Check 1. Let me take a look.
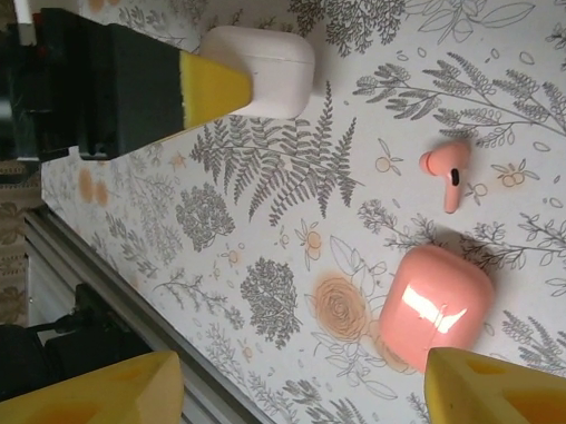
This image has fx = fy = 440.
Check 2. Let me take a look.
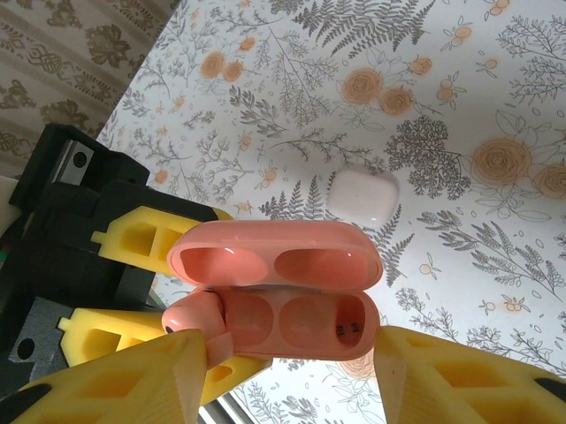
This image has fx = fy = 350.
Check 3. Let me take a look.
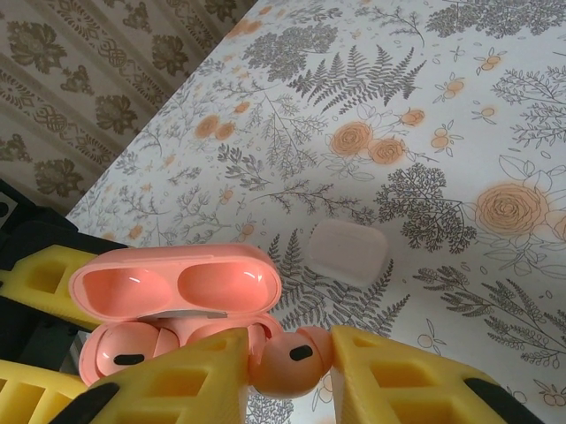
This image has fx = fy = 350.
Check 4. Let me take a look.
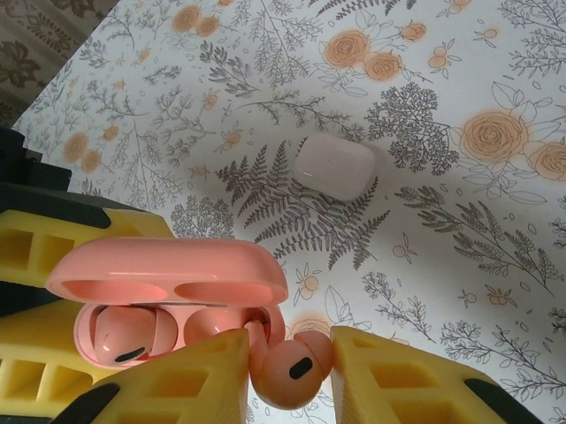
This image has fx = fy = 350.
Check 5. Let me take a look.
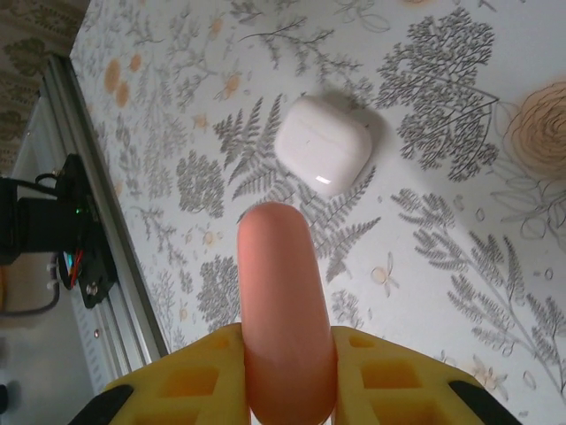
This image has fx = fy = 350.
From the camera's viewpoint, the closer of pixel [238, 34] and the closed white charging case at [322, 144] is the closed white charging case at [322, 144].
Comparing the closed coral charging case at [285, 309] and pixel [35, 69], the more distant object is pixel [35, 69].
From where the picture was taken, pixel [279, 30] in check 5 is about 9 in away.
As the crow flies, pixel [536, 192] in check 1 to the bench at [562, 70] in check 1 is 2 in.
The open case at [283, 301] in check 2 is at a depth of 4 in.
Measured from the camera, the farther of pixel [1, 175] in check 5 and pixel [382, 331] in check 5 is pixel [1, 175] in check 5.
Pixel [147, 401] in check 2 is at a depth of 2 in.
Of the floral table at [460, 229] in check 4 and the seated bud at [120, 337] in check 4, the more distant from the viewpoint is the floral table.
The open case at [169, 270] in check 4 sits 3 in from the camera.
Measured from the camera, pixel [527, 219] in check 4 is 9 in away.
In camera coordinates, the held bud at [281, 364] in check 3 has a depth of 3 in.
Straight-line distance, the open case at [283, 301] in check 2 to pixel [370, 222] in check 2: 8 in.
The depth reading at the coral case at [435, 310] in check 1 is 8 in.
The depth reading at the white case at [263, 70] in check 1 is 9 in.
